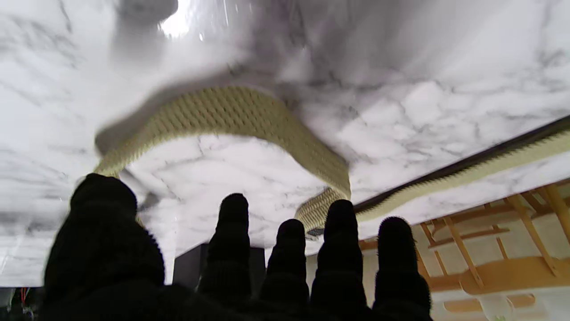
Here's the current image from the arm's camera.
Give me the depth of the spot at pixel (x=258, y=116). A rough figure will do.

The spot at pixel (x=258, y=116) appears at a camera distance of 0.15 m.

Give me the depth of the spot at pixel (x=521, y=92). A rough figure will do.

The spot at pixel (x=521, y=92) appears at a camera distance of 0.17 m.

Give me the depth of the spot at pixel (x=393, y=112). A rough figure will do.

The spot at pixel (x=393, y=112) appears at a camera distance of 0.17 m.

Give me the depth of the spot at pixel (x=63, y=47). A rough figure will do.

The spot at pixel (x=63, y=47) appears at a camera distance of 0.11 m.

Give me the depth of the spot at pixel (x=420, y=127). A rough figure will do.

The spot at pixel (x=420, y=127) appears at a camera distance of 0.19 m.

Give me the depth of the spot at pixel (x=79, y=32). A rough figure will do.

The spot at pixel (x=79, y=32) appears at a camera distance of 0.11 m.

